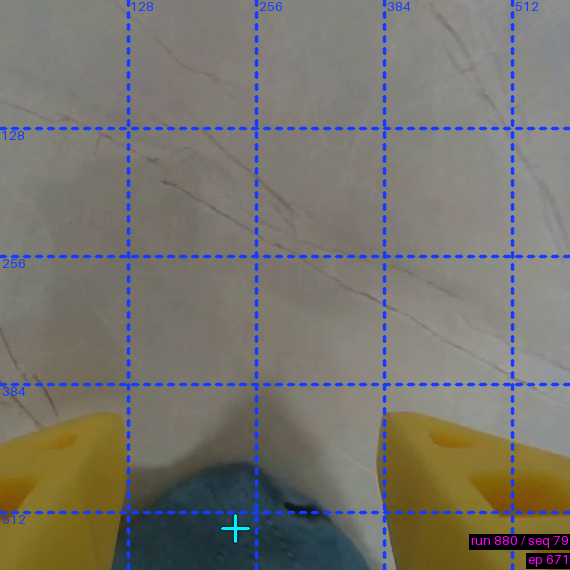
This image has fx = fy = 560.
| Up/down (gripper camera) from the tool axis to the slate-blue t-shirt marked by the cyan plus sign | down |
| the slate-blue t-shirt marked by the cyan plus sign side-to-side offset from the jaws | 0.3 cm left |
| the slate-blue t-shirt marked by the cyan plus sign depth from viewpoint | 10.8 cm |
